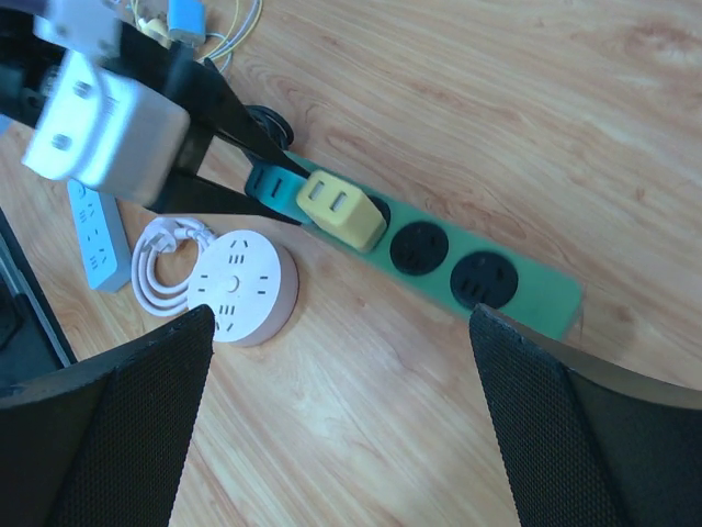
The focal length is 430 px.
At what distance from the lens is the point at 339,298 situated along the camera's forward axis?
0.35 metres

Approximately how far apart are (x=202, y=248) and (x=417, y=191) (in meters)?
0.22

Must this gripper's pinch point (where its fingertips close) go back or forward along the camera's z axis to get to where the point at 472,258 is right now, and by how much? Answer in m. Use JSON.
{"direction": "forward", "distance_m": 0.083}

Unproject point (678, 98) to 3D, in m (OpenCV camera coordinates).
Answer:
(0.229, -0.113, 0.289)

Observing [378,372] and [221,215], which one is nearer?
[378,372]

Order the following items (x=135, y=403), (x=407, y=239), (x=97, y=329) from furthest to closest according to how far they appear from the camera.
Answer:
1. (x=97, y=329)
2. (x=407, y=239)
3. (x=135, y=403)

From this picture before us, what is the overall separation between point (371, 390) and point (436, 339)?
6.2cm

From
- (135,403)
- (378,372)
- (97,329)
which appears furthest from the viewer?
(97,329)

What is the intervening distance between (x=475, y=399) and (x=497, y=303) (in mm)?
104

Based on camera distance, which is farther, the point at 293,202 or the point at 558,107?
the point at 558,107

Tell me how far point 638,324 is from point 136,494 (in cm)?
28.5

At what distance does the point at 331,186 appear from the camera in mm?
246

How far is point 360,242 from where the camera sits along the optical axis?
0.833ft

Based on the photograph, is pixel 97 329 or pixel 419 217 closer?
pixel 419 217

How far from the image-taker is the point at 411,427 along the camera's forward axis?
301 mm

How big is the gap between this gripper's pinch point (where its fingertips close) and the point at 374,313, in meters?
0.19

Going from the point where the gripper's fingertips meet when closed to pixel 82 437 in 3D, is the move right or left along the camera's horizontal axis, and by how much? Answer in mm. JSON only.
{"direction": "left", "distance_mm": 46}

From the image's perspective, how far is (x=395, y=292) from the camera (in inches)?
13.17

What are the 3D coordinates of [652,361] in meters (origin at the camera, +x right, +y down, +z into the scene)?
(0.185, 0.061, 0.254)

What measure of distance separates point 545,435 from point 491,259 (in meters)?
0.14

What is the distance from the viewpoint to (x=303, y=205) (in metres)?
0.25

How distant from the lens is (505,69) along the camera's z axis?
35.0 cm

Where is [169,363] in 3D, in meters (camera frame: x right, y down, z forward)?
(-0.046, 0.027, 0.111)

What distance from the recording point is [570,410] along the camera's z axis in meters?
0.09

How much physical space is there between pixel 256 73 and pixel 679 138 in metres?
0.40

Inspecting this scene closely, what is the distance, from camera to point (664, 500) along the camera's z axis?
0.208ft

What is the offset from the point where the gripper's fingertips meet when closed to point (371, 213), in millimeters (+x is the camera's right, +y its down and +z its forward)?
(16, -48, 100)
